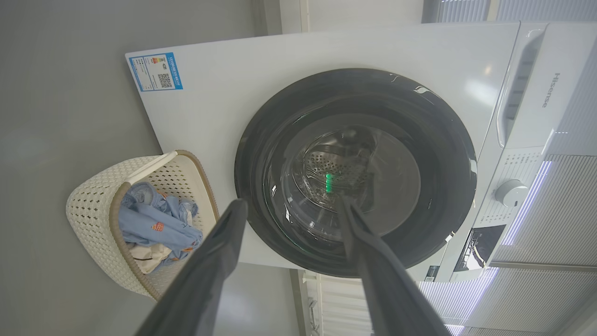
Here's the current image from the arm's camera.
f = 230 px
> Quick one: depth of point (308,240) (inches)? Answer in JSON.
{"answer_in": 21.4}
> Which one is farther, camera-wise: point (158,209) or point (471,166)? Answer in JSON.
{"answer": "point (158,209)"}
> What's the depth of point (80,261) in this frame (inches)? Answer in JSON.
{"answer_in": 15.1}
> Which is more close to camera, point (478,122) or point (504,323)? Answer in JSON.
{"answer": "point (478,122)"}
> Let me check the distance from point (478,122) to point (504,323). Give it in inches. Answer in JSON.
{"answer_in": 72.3}
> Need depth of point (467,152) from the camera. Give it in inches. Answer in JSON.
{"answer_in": 14.7}
